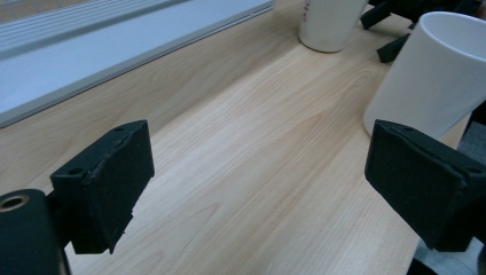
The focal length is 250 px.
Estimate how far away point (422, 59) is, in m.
0.18
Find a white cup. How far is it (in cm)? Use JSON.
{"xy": [329, 15], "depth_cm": 29.9}
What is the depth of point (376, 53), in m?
0.35
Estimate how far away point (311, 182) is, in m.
0.21
